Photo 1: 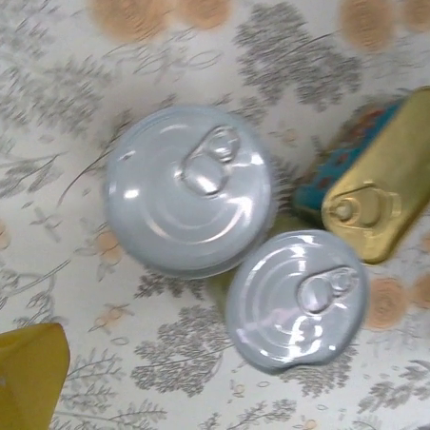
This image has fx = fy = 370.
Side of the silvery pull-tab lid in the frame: right.
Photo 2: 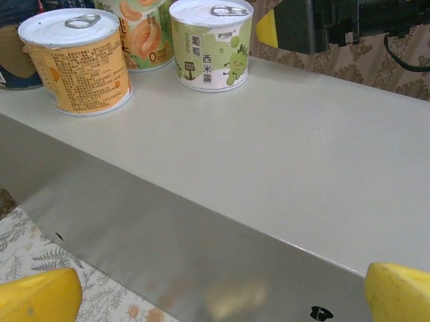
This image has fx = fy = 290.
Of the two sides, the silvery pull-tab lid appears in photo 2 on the left.
